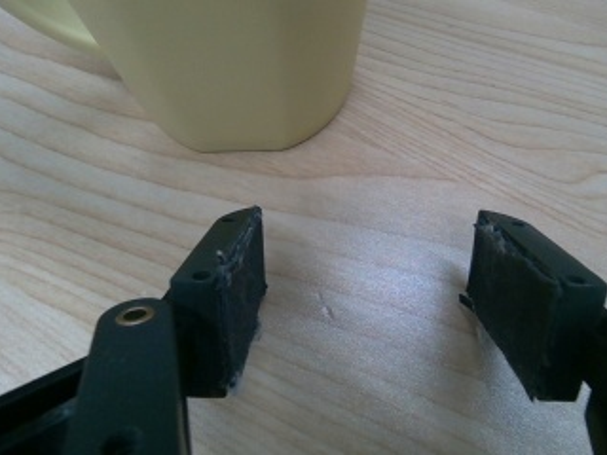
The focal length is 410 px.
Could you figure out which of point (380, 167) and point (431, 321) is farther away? point (380, 167)
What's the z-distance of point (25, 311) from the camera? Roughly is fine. around 0.11 m
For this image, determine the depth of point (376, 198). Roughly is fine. around 0.12 m
